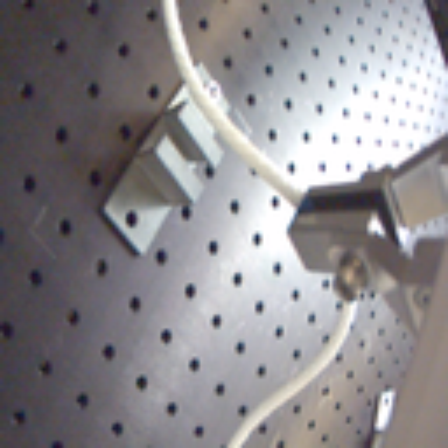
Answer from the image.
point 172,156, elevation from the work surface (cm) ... 2.8
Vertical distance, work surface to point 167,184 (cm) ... 1.6
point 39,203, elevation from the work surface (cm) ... 0.0
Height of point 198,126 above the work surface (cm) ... 2.9
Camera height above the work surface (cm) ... 18.6
